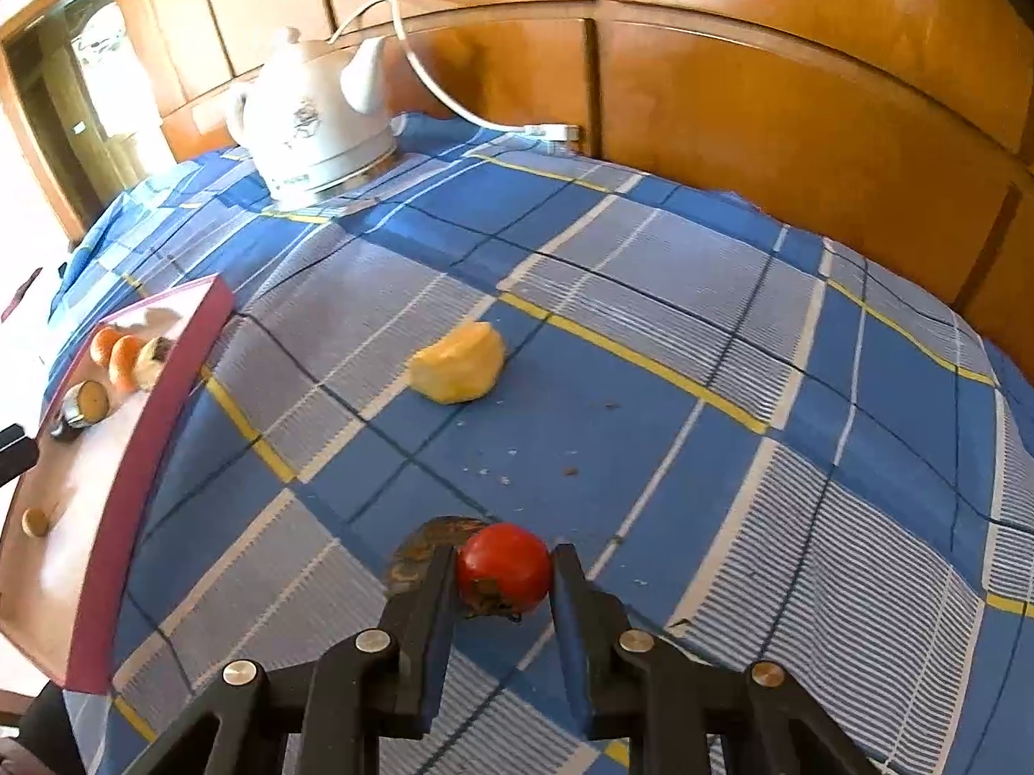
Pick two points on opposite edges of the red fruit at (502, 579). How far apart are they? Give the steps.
Actual size ≈ 2.5 cm
Edge pixels: (498, 614), (509, 523)
Apparent size = √((509 − 498)² + (614 − 523)²) = 92 px
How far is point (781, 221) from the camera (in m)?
0.303
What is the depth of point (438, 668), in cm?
8.1
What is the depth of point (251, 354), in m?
0.232
